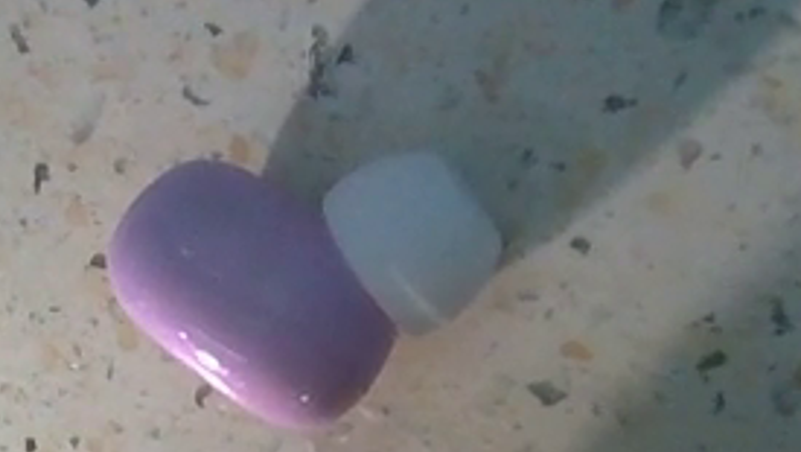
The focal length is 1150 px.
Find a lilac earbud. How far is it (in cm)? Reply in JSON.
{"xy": [275, 295], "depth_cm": 7.5}
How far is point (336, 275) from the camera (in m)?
0.074
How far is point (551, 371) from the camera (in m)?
0.082
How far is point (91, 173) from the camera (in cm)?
9.4
